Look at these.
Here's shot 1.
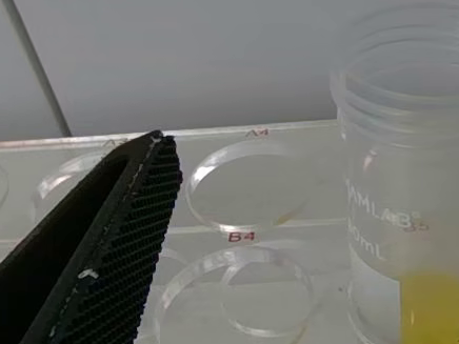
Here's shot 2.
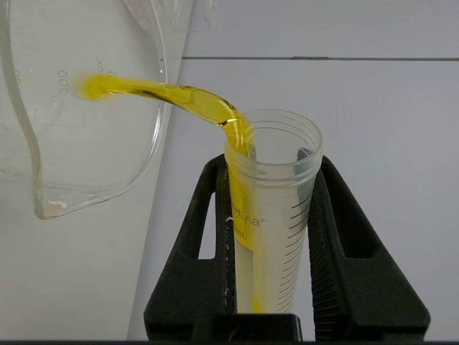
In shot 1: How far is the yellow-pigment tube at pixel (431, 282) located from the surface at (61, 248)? approx 5.4 cm
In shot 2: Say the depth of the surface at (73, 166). 23.6 cm from the camera.
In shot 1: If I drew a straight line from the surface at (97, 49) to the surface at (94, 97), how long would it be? Somewhere around 2.4 cm.
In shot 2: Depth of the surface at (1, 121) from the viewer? Its depth is about 17.7 cm.
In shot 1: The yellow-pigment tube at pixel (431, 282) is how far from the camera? That's 10.4 cm.
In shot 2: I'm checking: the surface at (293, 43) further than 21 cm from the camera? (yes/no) Yes.
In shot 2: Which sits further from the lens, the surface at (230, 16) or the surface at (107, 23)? Probably the surface at (230, 16).
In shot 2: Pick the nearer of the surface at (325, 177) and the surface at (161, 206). It looks like the surface at (325, 177) is nearer.
